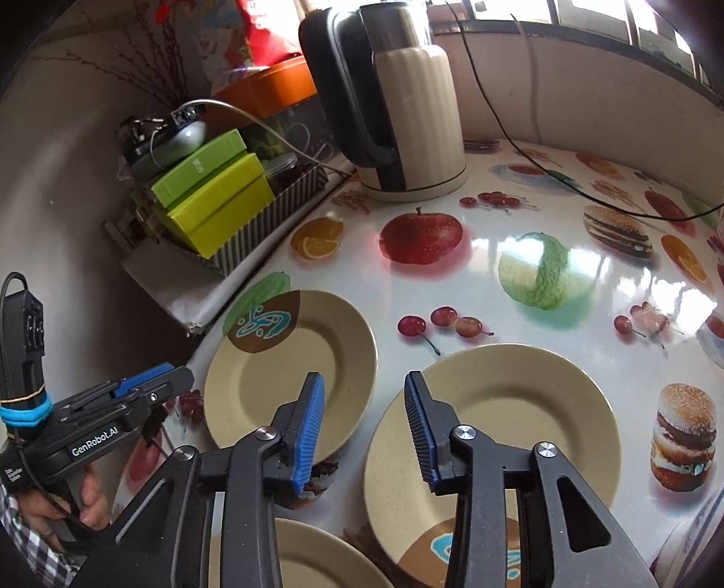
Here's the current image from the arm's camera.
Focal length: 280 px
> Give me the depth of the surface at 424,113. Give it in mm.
Relative to the camera, the surface at 424,113 sits at a depth of 224 mm.
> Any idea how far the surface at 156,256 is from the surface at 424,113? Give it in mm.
The Euclidean distance from the surface at 156,256 to the surface at 424,113 measures 610 mm.
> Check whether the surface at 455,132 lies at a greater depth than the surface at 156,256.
No
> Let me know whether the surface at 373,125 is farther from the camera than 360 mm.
No
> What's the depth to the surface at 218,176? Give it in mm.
In this image, the depth of the surface at 218,176 is roughly 314 mm.
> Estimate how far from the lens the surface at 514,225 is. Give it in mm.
From the look of it, the surface at 514,225 is 235 mm from the camera.
